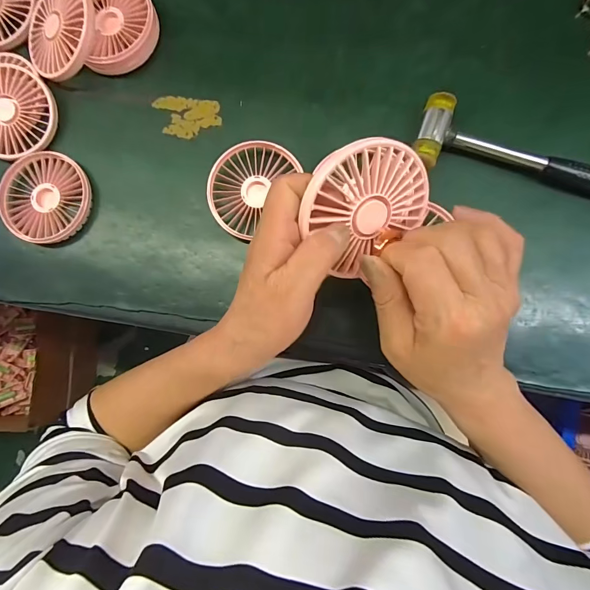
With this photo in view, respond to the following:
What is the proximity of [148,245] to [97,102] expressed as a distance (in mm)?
163

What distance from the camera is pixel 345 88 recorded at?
34.2cm

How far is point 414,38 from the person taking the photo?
34.3 centimetres

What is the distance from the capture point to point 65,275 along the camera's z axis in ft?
1.078

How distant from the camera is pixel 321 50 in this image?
1.118 feet

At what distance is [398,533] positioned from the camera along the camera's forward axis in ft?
0.619

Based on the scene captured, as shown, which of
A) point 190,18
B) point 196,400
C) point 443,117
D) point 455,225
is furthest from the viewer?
point 190,18

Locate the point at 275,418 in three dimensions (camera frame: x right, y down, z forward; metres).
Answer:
(-0.014, 0.081, 0.239)

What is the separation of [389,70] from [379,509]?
0.360 metres

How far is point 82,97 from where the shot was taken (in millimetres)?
345

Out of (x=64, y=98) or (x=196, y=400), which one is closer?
(x=196, y=400)

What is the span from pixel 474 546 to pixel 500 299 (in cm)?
13.2

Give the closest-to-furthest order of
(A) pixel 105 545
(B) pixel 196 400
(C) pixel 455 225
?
(A) pixel 105 545
(C) pixel 455 225
(B) pixel 196 400

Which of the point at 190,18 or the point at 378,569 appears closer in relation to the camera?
the point at 378,569

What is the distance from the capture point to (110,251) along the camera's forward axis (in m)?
0.331

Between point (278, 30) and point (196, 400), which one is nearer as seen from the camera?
point (196, 400)

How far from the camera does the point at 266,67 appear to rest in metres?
0.342

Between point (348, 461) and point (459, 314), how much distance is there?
110 mm

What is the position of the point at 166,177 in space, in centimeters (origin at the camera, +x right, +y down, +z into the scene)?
(-12.6, -11.4, 33.6)

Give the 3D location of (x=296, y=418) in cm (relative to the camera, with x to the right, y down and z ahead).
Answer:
(0.0, 8.2, 24.4)

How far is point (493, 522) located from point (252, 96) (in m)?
0.380

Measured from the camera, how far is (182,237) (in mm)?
333

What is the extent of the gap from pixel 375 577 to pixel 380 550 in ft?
0.042
